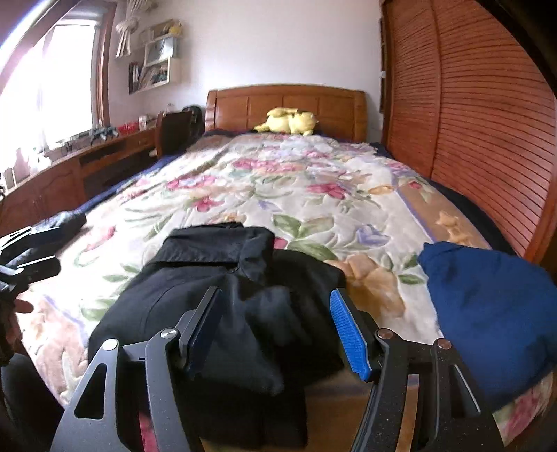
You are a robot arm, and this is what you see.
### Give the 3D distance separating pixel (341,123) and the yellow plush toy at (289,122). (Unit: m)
It comes to 0.484 metres.

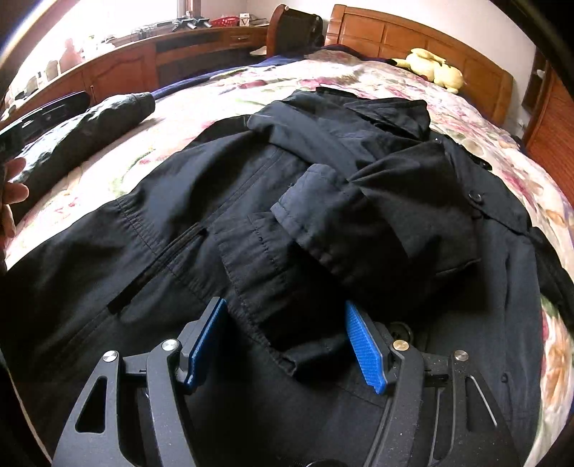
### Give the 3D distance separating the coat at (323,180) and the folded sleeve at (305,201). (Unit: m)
It comes to 0.014 metres.

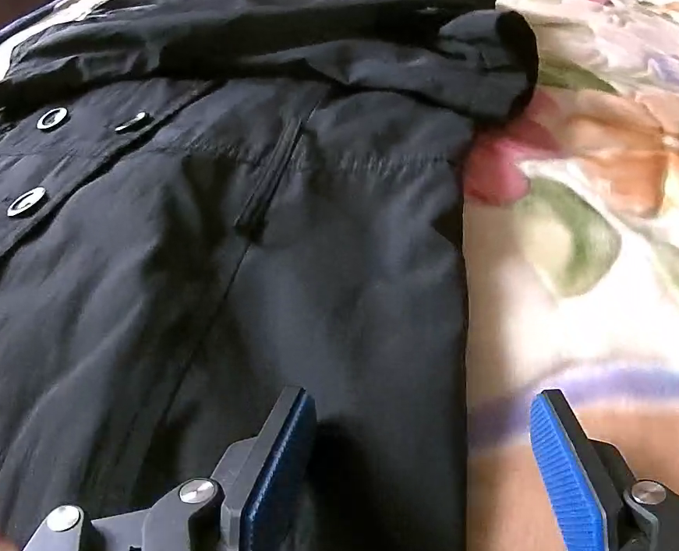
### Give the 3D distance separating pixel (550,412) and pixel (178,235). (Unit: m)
It comes to 0.136 metres.

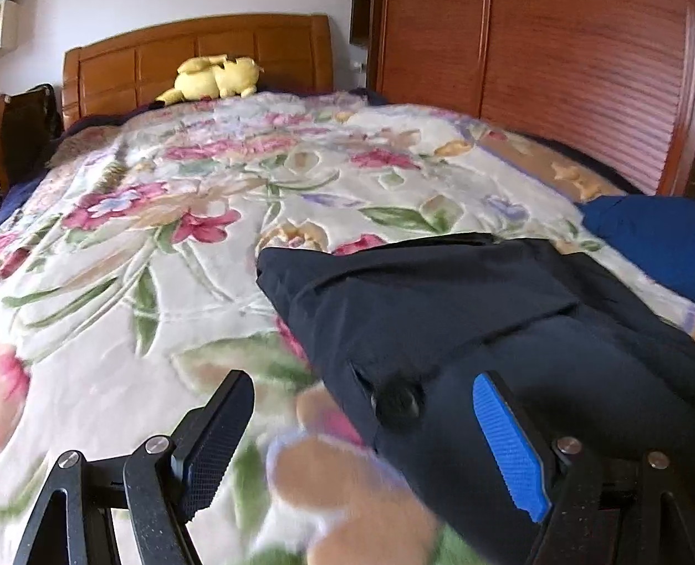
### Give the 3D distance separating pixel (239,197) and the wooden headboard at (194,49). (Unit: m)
It comes to 1.386 metres.

